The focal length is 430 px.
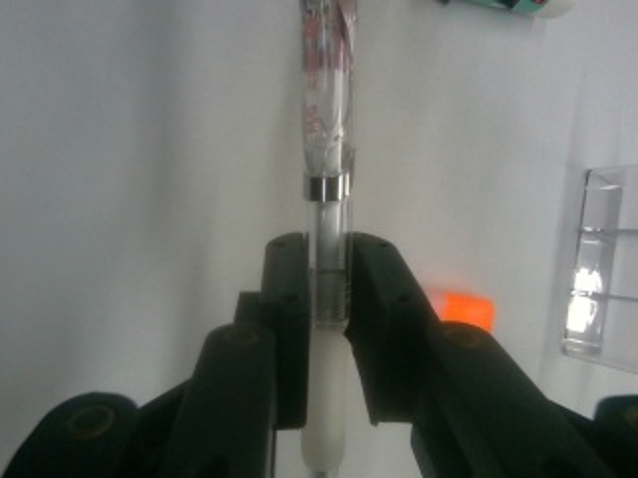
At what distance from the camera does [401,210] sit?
0.20 metres

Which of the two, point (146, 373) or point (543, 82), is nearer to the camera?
point (146, 373)

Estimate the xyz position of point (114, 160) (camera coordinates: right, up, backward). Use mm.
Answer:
(-62, 24, -128)

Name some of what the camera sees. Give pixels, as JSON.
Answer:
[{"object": "clear pen", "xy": [325, 150]}, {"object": "white cap", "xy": [555, 6]}]

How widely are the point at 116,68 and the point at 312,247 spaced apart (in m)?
0.09

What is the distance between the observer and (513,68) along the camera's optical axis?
24.7 cm

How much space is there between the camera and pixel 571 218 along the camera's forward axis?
294mm

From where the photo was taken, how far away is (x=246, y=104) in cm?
15.3

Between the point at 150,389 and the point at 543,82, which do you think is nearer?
the point at 150,389

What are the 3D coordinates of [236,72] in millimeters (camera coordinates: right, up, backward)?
(-29, 58, -150)

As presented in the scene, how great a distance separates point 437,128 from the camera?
0.699 feet

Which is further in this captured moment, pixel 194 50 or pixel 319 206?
pixel 194 50

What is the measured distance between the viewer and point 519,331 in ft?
0.87

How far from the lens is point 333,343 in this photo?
0.09 metres

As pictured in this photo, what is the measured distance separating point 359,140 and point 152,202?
0.09 metres

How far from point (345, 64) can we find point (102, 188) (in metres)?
0.08

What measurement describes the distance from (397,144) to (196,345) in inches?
4.80

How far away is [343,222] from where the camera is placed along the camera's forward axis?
0.09 m
